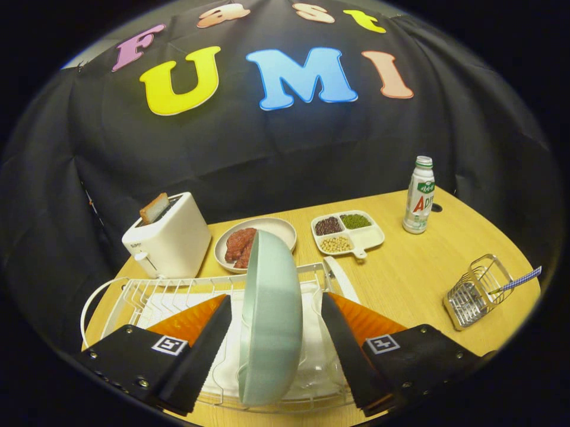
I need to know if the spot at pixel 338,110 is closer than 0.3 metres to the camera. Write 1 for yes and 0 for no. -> 0
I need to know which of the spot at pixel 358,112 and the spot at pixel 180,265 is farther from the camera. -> spot at pixel 358,112
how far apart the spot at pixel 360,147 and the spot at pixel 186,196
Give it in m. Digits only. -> 0.609
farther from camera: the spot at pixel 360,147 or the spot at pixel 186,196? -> spot at pixel 360,147
